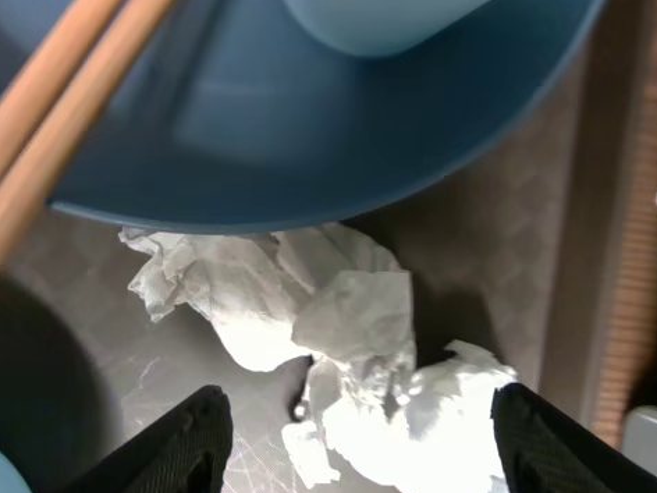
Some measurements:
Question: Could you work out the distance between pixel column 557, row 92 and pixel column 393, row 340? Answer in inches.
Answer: 4.4 in

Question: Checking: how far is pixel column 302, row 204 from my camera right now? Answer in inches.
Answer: 4.1 in

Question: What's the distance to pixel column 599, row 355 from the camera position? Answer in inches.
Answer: 6.0 in

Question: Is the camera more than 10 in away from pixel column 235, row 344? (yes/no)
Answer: no

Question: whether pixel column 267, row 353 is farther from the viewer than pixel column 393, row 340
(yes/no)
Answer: yes

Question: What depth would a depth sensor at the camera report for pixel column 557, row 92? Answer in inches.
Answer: 6.2 in

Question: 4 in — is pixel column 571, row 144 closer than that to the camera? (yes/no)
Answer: no

